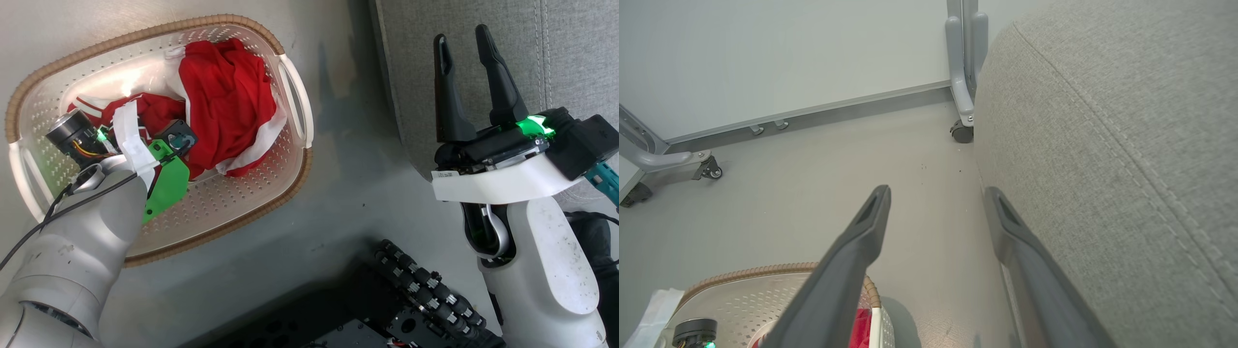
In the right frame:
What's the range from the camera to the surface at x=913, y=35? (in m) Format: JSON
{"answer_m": 0.589}
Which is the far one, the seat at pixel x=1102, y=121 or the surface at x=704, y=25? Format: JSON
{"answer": "surface at x=704, y=25"}
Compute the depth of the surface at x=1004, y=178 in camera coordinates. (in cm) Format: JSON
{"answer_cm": 23.4}
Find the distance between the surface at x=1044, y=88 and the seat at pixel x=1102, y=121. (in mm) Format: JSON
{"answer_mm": 61}
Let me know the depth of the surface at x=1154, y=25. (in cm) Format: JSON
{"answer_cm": 15.8}
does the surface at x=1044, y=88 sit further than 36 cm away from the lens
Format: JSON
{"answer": false}
